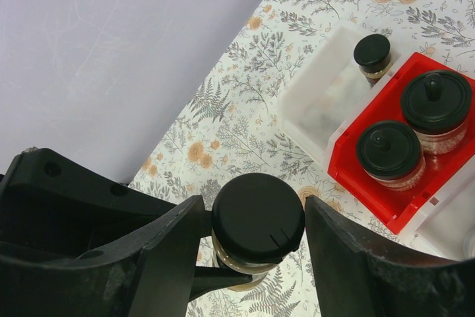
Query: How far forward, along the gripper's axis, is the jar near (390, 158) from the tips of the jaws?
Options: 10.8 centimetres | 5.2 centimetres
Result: 10.8 centimetres
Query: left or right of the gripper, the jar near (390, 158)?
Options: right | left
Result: right
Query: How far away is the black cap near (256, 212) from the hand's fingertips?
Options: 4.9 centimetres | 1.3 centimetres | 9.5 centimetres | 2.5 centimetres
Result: 2.5 centimetres
